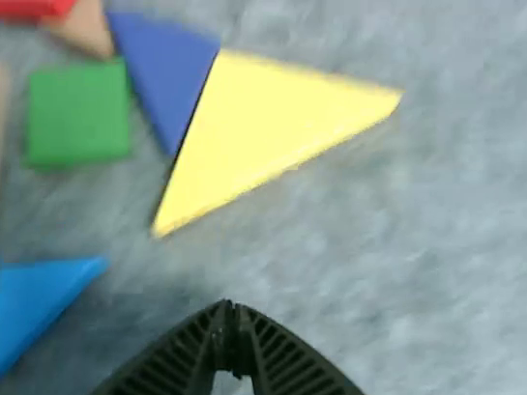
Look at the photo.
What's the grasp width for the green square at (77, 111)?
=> 3.7 cm
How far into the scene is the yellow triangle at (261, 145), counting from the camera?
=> 15.5 cm
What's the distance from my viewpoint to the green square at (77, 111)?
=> 15.7 cm
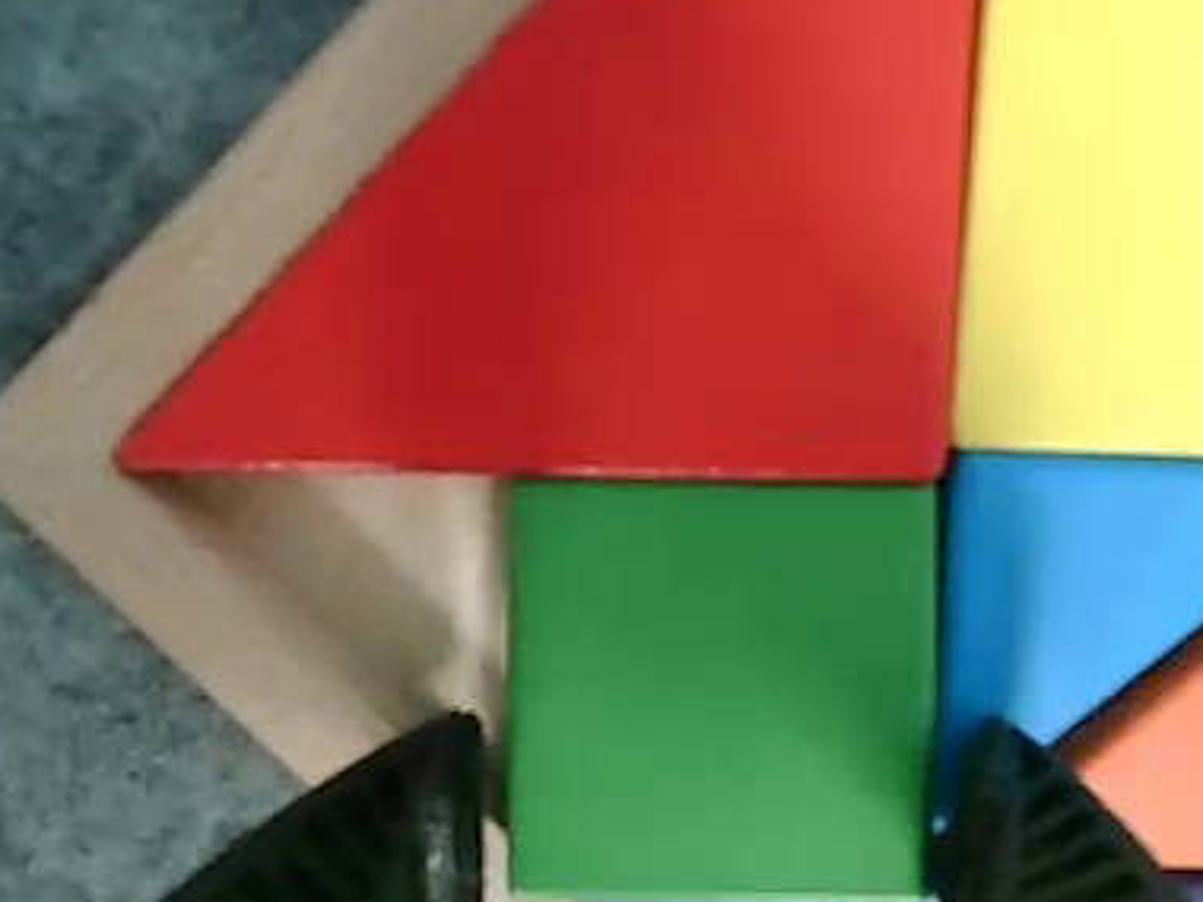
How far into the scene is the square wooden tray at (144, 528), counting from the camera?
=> 12.3 cm
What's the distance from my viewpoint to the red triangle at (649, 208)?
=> 11.3 cm
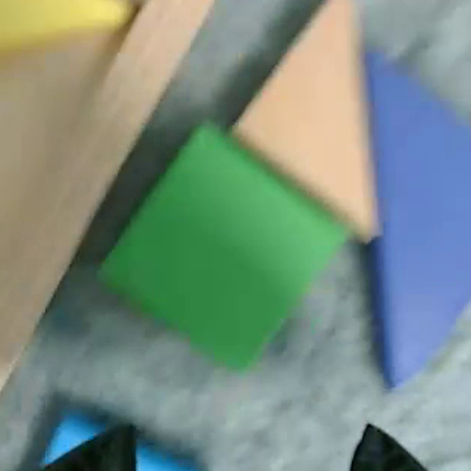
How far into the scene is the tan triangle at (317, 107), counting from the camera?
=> 12.9 cm
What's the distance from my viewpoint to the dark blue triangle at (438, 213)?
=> 13.2 cm
